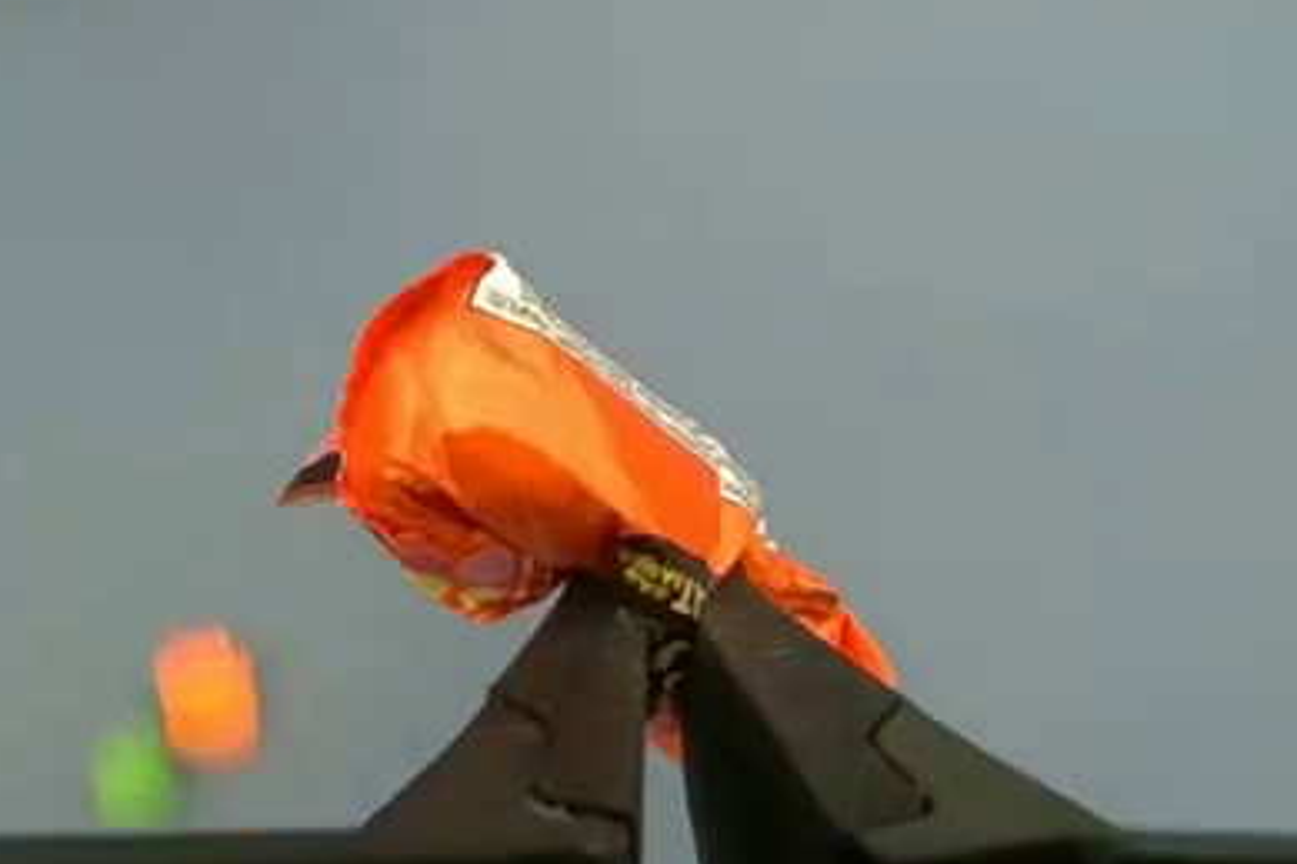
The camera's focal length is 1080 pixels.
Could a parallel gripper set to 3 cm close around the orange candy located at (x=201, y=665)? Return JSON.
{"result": true}

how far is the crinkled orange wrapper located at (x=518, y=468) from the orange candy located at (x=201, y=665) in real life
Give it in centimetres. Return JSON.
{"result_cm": 11.3}

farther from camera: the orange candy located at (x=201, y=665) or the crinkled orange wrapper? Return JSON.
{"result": "orange candy"}

